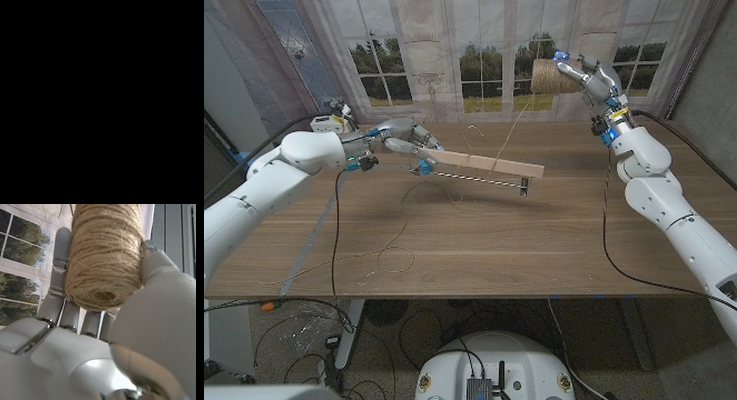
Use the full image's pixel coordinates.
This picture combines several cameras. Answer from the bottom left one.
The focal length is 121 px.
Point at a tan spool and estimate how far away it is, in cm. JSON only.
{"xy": [105, 253], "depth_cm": 8.5}
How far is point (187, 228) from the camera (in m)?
1.290
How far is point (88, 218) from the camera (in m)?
0.092
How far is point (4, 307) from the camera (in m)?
0.372
